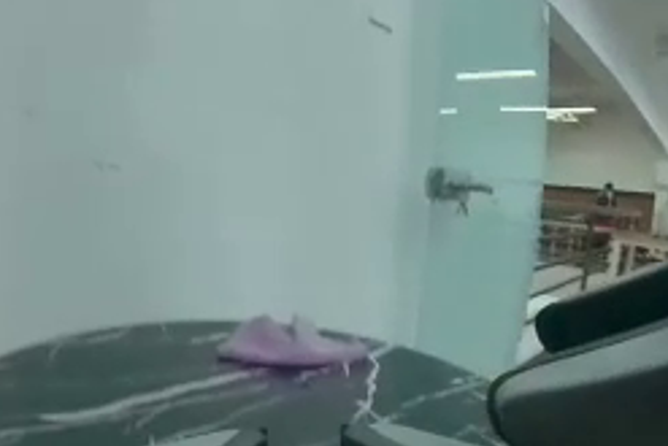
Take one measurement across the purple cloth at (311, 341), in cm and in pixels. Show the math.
Physical size ~ 23.2 cm
Edge pixels: (225, 341), (361, 341)
Size in pixels = 361 - 225 = 136 px
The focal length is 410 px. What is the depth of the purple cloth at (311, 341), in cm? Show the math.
Distance from the camera = focal length * physical size / size in pixels = 410 * 23.2 / 136 = 69.9 cm
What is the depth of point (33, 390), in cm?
44.8
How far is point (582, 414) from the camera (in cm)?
8.9
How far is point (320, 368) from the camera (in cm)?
59.8
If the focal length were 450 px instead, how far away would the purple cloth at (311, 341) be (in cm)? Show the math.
Distance from the camera = focal length * physical size / size in pixels = 450 * 23.2 / 136 = 76.8 cm
